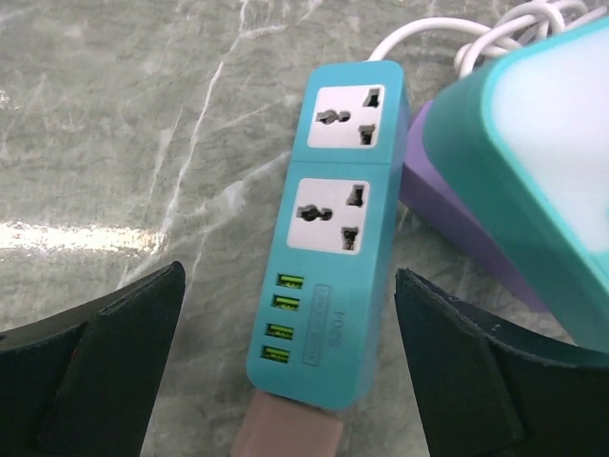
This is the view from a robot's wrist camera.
Question: If a cover slid in from the right edge of the image, would the blue power strip near column 311, row 356 be hidden before or after the teal power strip near column 517, row 137?
Answer: after

Question: To switch this shot from landscape to portrait, suppose you rotate it a quarter turn to the right, clockwise. Would the blue power strip near column 311, row 356 then sit below or above the teal power strip near column 517, row 137?
Answer: above

Question: Would the purple power strip near column 425, row 192 need a longer hook than the teal power strip near column 517, row 137 to pull it in to the camera?
Answer: yes

Question: Moving the teal power strip near column 517, row 137 and the purple power strip near column 425, row 192 only sideways so that one eclipses the other as seen from the camera, which gets eclipsed, the teal power strip near column 517, row 137 or the purple power strip near column 425, row 192?
Answer: the purple power strip

